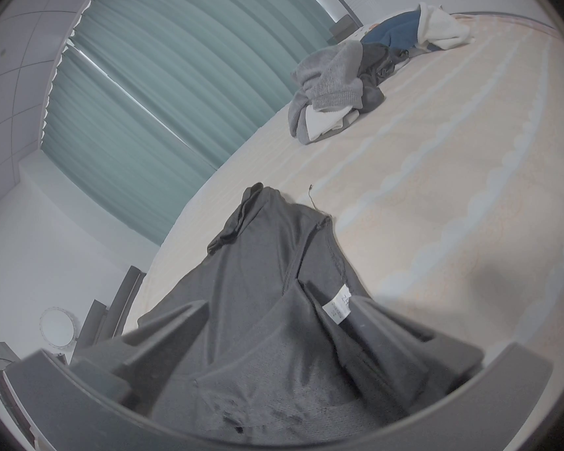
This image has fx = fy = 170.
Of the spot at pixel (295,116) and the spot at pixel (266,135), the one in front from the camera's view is the spot at pixel (295,116).
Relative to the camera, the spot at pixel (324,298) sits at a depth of 0.127 m.
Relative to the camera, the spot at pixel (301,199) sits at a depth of 0.228 m.
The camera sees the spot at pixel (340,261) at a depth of 0.136 m.
